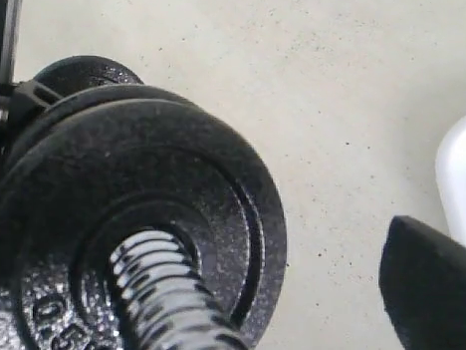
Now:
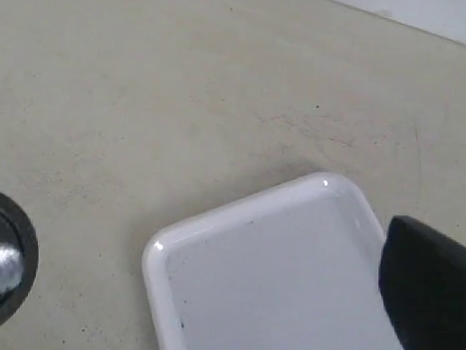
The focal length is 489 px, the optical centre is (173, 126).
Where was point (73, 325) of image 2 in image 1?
[305, 243]
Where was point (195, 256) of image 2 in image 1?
out of view
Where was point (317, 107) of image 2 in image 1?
out of view
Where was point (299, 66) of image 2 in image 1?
out of view
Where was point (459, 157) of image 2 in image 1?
out of view
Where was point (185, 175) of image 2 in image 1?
out of view
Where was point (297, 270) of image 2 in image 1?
out of view
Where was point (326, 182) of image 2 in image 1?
out of view
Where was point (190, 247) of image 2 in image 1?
out of view
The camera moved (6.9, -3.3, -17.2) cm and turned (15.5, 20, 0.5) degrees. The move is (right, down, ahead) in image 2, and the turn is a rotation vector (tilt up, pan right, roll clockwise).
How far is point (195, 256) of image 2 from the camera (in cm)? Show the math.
Match in image 1: out of view, so can't triangulate
Depth ~ 43.4 cm
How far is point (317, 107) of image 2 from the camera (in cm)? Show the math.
Match in image 1: out of view, so can't triangulate
Depth ~ 47.2 cm
